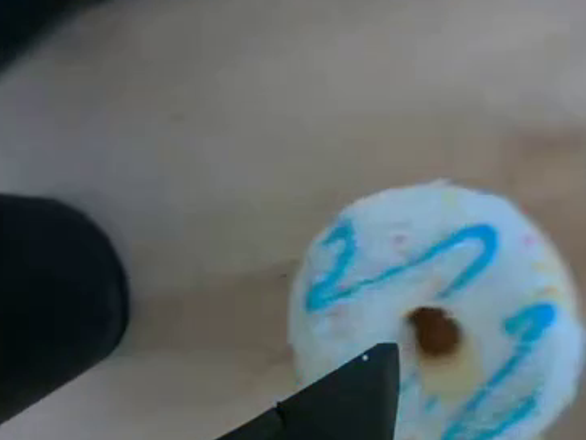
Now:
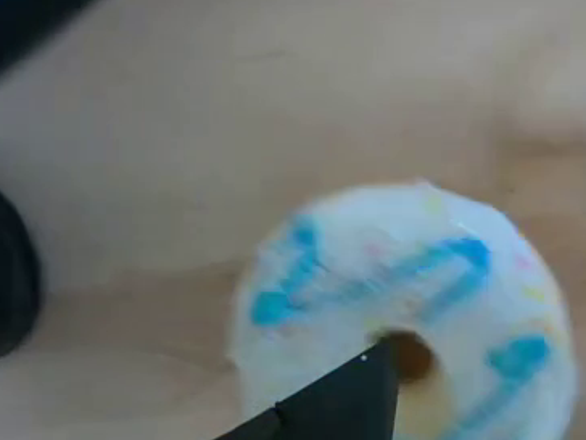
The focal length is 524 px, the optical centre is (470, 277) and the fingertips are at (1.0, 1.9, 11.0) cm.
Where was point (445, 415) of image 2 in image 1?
[471, 376]
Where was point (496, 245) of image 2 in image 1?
[505, 229]
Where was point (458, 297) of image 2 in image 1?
[475, 276]
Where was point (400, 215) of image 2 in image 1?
[421, 209]
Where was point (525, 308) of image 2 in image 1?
[533, 280]
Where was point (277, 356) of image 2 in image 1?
[328, 338]
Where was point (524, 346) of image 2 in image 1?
[534, 313]
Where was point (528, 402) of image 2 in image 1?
[543, 360]
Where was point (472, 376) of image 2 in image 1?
[492, 342]
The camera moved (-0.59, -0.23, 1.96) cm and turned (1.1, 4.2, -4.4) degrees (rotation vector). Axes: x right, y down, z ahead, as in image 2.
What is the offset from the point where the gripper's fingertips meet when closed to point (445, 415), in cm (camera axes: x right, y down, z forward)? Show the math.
In image 1: (471, 376)
Lens distortion: small
Corrected for the turn = (471, 376) rotated by (-1.1, -4.2, 4.4) degrees = (424, 385)
Disparity in y = 385 - 415 = -30 px
Pixels from centre = 385 - 277 = 108 px
Depth = (focal length * move down - pixels from centre * move ahead) / disparity = (524 * (-0.23) - 108 * 1.96) / (-30) = (-120.52 - 211.68) / (-30) = -332.2 / (-30) = 11.1 cm
Right of the camera = (x - centre x) * depth / focal length = (445 - 470) * 11.1 / 524 = -0.5 cm
Down from the camera = (y - centre y) * depth / focal length = (415 - 277) * 11.1 / 524 = 2.9 cm
From the fingertips = (right, down, depth) - fingertips = (-0.5, 2.9, 11.1) - (1.0, 1.9, 11.0) = (-1.5, 1.0, 0.1) cm
Would closing now pinch that exact spot? yes
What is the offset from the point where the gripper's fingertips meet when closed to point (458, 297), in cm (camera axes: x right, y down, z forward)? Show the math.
In image 1: (475, 276)
Lens distortion: small
Corrected for the turn = (475, 276) rotated by (-1.1, -4.2, 4.4) degrees = (436, 285)
Disparity in x = 436 - 458 = -22 px
Pixels from centre = 436 - 470 = -34 px
Depth = (focal length * move right - pixels from centre * move ahead) / disparity = (524 * (-0.59) - (-34) * 1.96) / (-22) = (-309.16 - (-66.64)) / (-22) = -242.52 / (-22) = 11.0 cm
Right of the camera = (x - centre x) * depth / focal length = (458 - 470) * 11.0 / 524 = -0.3 cm
Down from the camera = (y - centre y) * depth / focal length = (297 - 277) * 11.0 / 524 = 0.4 cm
From the fingertips = (right, down, depth) - fingertips = (-0.3, 0.4, 11.0) - (1.0, 1.9, 11.0) = (-1.3, -1.5, 0.0) cm
Would closing now pinch that exact spot? maybe
